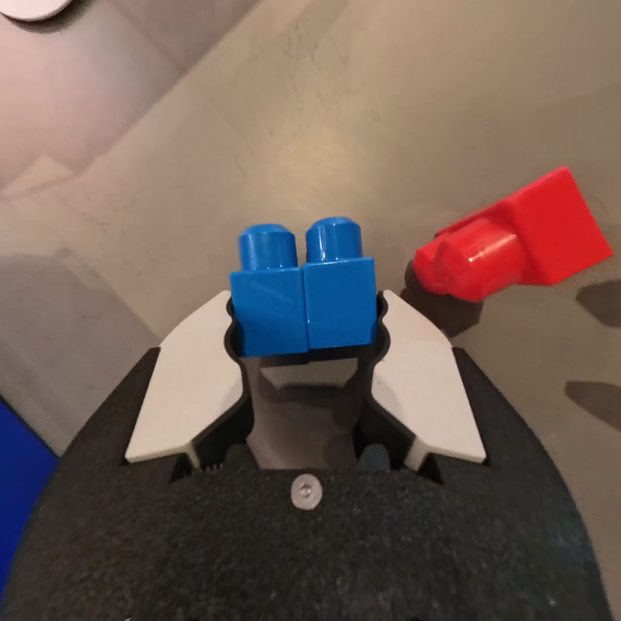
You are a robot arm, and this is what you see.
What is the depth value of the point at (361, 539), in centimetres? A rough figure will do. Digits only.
4
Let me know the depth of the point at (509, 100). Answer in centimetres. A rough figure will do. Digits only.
14
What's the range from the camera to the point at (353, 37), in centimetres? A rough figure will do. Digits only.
14
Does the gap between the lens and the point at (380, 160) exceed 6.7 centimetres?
yes
